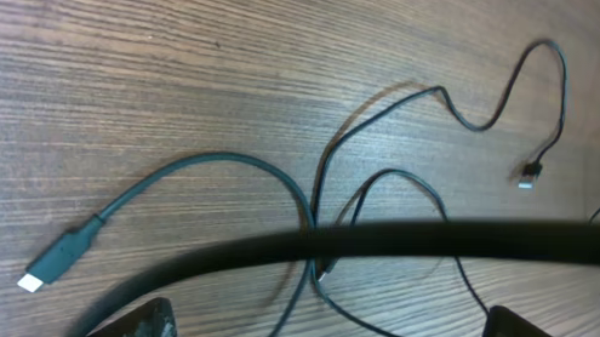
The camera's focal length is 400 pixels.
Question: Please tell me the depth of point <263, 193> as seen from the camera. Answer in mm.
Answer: It's 226 millimeters away.

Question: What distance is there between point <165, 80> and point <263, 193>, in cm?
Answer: Estimated: 7.8 centimeters.

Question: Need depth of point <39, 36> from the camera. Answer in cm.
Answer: Its depth is about 16.8 centimeters.

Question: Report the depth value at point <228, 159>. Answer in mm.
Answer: Point <228, 159> sits about 213 millimeters away.

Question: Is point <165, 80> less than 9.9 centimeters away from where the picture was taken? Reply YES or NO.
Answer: NO

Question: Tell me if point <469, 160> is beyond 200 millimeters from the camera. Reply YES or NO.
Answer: YES

